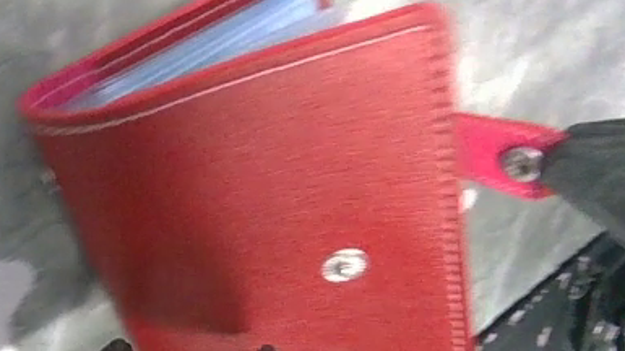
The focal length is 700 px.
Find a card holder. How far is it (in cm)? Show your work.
Pixel: (258, 181)
Edges: (112, 297), (455, 140)
Apparent span = √((455 − 112)² + (297 − 140)²) = 377 px
Physical span ≈ 7.6 cm
Depth = focal length × physical span ÷ apparent span = 700 × 7.6 ÷ 377 = 14.1 cm
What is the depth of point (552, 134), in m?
0.165
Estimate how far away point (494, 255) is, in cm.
28.5
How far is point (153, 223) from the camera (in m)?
0.137
